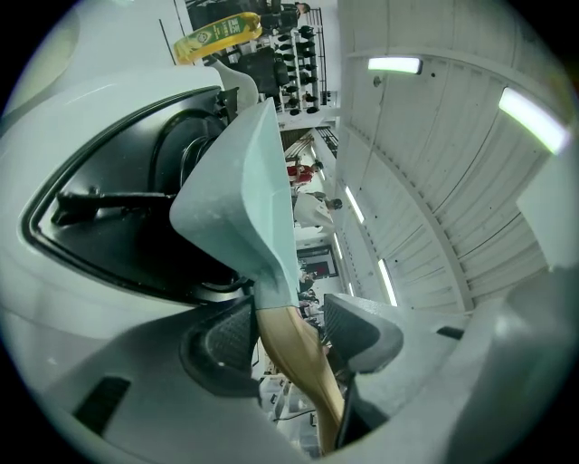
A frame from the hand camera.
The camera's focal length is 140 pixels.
Q: The point at (365, 259) nearer to the lens than the point at (404, 149)?
A: No.
Q: the depth at the point at (338, 285) in cm? Reply in plain English.
A: Maybe 449 centimetres.
Q: camera distance: the point at (332, 110) less than the point at (398, 284)?
A: No.
Q: Guess how far the point at (321, 112) is from the lens. Answer in cm. Reply in plain English.
A: The point at (321, 112) sits about 291 centimetres away.
Q: What's the distance to the point at (412, 231) from the camera position in cm? Reply in plain English.
A: It's 187 centimetres away.
Q: Find the distance between the point at (398, 284) and the point at (338, 285). Answer in cm. Reply in plain English.
A: The distance is about 240 centimetres.
